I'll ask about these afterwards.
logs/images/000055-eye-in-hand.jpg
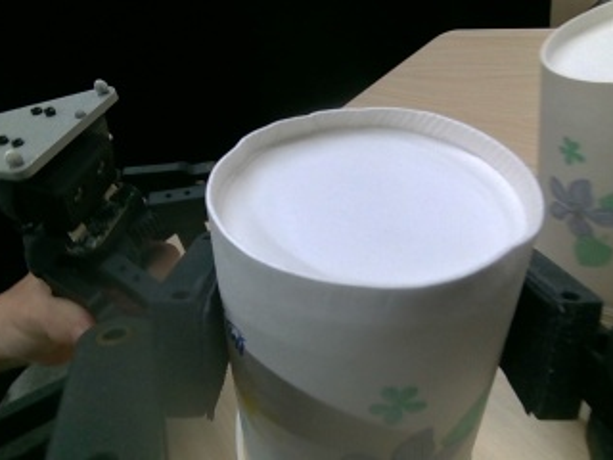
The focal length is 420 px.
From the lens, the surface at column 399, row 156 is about 8.0 centimetres away.
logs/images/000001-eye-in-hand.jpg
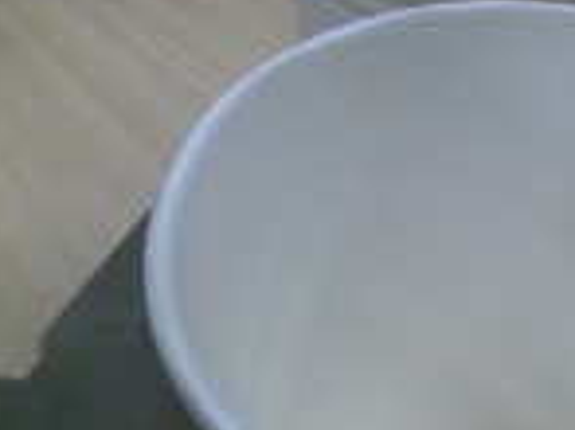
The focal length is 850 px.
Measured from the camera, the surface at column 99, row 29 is 32.7 centimetres away.
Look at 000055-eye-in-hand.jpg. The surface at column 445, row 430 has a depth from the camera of 7.0 centimetres.
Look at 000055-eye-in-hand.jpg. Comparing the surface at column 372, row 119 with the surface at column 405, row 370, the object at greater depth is the surface at column 372, row 119.
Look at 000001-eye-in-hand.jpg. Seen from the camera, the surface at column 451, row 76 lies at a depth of 9.0 centimetres.
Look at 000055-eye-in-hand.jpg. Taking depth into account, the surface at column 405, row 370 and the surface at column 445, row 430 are 2.0 centimetres apart.
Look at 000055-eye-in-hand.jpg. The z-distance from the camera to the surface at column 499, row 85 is 45.3 centimetres.
